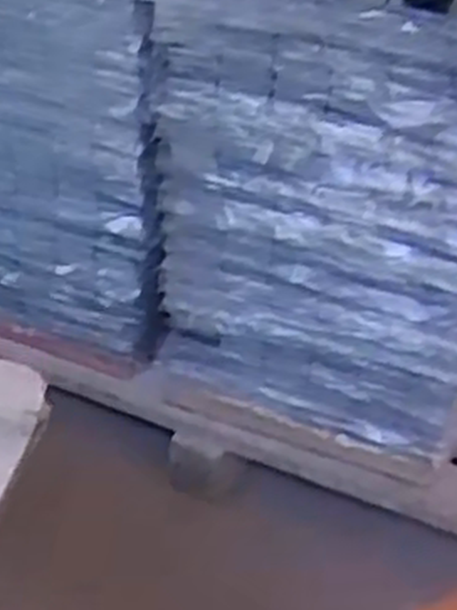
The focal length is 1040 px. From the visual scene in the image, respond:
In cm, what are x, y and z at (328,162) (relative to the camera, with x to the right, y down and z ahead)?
(9.0, -12.9, 96.0)

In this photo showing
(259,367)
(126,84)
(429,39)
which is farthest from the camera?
(259,367)

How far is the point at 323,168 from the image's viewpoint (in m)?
0.968

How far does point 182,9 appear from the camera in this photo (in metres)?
0.954

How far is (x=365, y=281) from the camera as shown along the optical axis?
1029 millimetres

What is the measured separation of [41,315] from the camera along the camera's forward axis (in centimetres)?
127.6

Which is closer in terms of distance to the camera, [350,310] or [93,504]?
[350,310]

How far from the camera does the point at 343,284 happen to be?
104.7 cm

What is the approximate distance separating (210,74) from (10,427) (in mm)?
471

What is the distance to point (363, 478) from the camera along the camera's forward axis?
1.156 m

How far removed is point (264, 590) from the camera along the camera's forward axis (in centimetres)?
112.0

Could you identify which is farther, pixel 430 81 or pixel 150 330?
pixel 150 330

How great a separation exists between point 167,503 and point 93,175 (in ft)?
1.273

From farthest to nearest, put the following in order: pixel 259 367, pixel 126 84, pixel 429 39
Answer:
pixel 259 367
pixel 126 84
pixel 429 39

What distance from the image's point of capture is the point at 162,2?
3.168 ft

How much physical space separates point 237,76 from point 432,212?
0.704 ft

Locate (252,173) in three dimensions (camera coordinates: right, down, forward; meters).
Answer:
(0.023, -0.125, 1.008)

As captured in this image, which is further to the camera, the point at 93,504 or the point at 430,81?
the point at 93,504

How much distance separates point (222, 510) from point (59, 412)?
0.231 meters

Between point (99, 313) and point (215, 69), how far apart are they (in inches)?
14.86

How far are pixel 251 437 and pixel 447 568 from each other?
0.257 m

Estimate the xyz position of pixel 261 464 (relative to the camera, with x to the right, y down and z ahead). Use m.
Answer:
(0.038, 0.186, 1.211)

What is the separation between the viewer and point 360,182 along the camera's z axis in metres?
0.955
